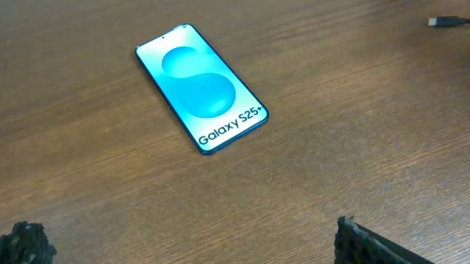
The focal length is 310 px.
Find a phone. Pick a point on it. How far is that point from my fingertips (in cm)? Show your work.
Where the fingertips would meet: at (190, 240), depth ≈ 9.5 cm
Phone: at (218, 110), depth ≈ 29.1 cm
Ahead = object depth - fingertip depth = 29.1 - 9.5 = 19.6 cm
Right of the fingertips ≈ 2.5 cm
Down from the fingertips ≈ -5.4 cm
Total distance = √(ahead² + right² + down²) = √(19.6² + 2.5² + (-5.4)²) = 20.5 cm
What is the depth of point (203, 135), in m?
0.280
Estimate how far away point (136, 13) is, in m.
0.389
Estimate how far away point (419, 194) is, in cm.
24.4
